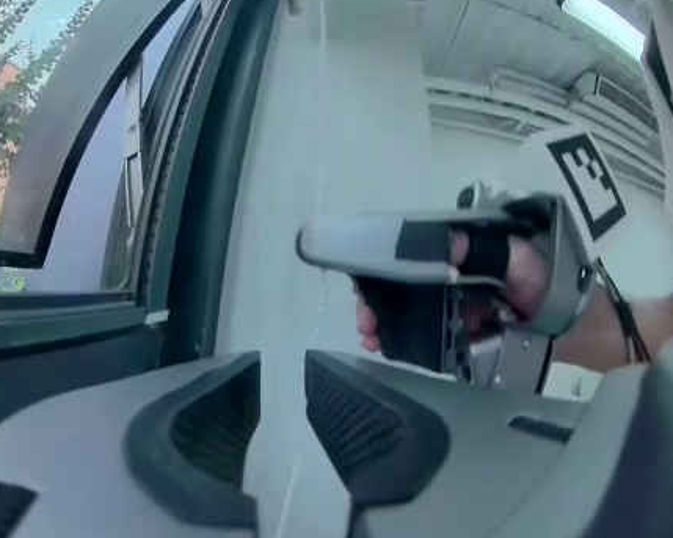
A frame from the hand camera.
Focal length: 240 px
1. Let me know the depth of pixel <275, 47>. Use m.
0.259 m
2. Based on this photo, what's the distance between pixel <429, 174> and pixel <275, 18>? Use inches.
14.5 in
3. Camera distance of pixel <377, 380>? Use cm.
8.5 cm
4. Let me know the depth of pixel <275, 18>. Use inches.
10.2 in
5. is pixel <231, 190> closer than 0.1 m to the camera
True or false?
false
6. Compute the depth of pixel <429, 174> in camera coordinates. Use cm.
25.7 cm
